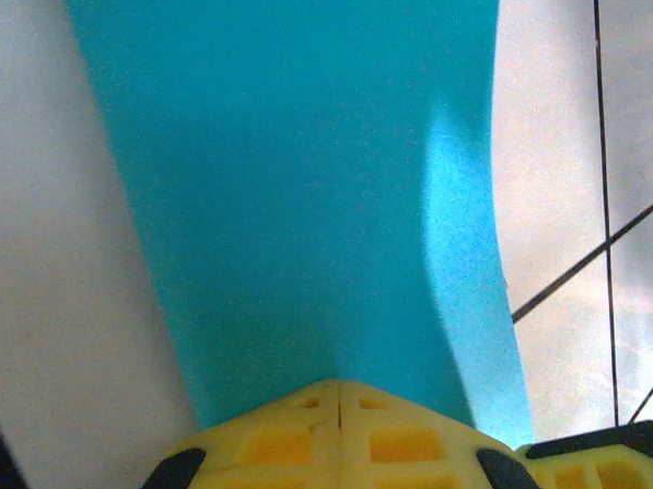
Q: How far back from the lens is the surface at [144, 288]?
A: 7.0 cm, roughly.
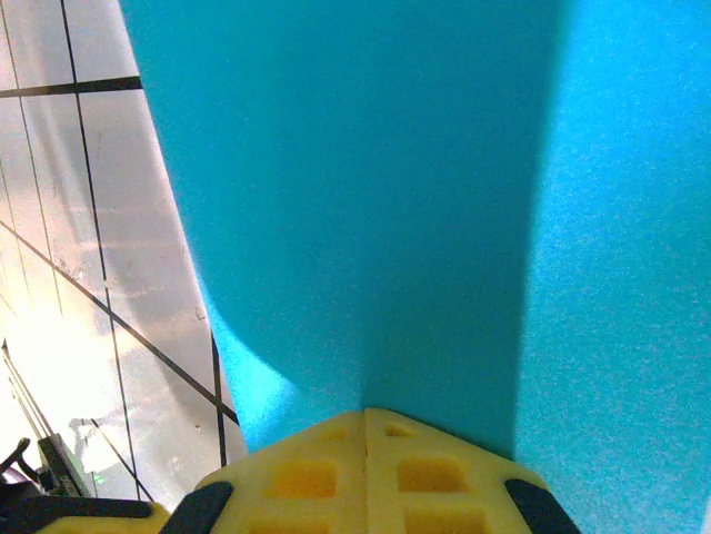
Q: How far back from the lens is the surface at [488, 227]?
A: 6.2 cm, roughly.
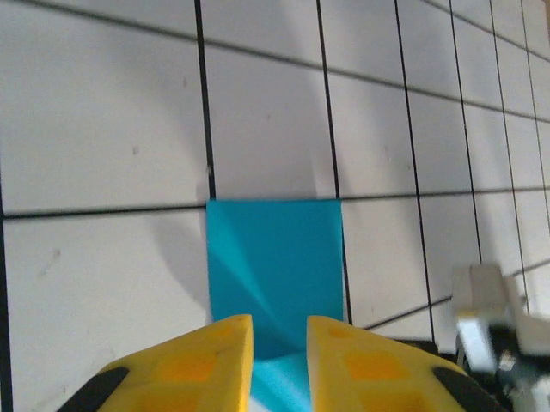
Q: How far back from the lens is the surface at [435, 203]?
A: 32.2 cm, roughly.
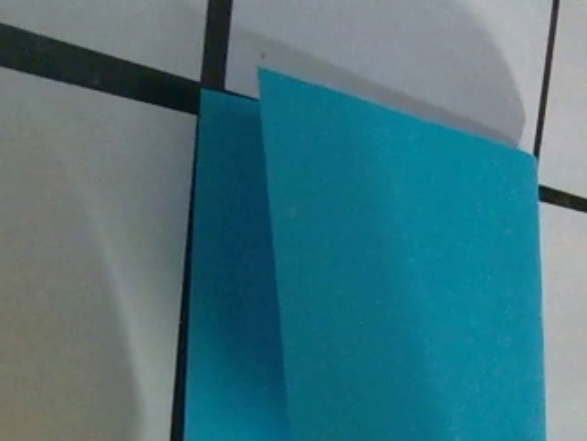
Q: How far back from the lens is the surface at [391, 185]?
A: 11.3 cm, roughly.
